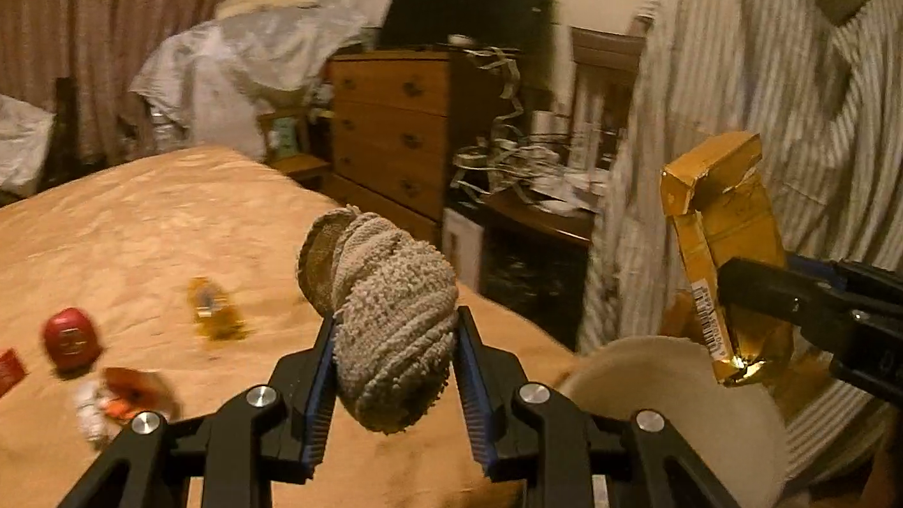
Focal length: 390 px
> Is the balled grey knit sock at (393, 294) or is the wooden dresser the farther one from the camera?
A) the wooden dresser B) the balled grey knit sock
A
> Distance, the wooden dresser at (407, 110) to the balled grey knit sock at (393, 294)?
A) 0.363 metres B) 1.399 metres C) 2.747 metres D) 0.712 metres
B
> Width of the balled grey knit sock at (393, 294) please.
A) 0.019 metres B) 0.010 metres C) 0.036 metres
C
